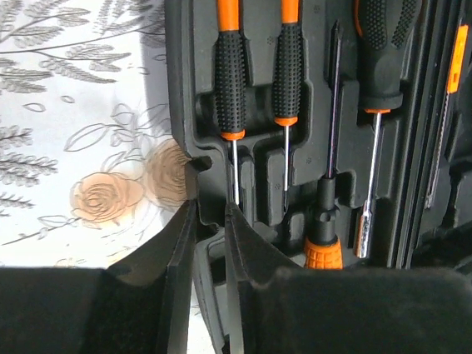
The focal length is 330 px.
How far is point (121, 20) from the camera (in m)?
0.135
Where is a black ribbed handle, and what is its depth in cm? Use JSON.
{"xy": [230, 102], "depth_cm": 13.9}
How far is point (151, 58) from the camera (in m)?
0.145
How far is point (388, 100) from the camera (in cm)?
17.5
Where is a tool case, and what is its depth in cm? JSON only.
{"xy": [415, 235], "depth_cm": 22.4}
